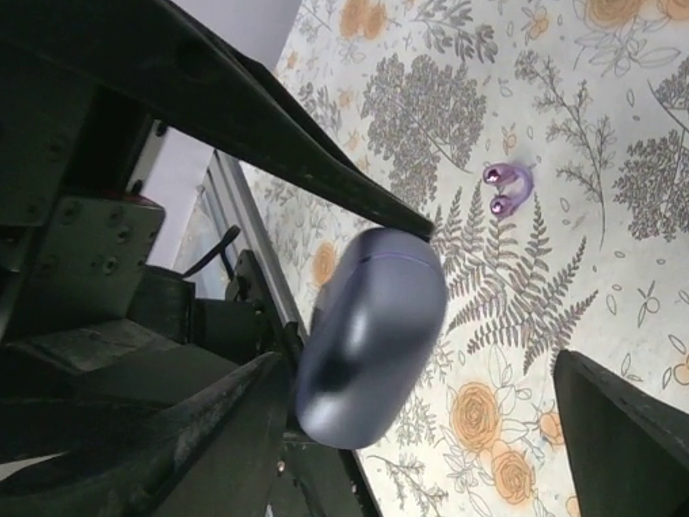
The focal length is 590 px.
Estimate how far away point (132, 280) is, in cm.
18.2
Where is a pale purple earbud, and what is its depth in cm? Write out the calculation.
Pixel: (505, 174)
Endpoints: (504, 163), (515, 210)
Size in pixels = sqrt((515 - 504)**2 + (210 - 163)**2) = 48 px
Physical size ~ 2.7 cm
Distance = focal length * physical size / size in pixels = 590 * 2.7 / 48 = 33.2 cm
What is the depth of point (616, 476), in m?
0.10
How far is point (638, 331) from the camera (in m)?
0.26
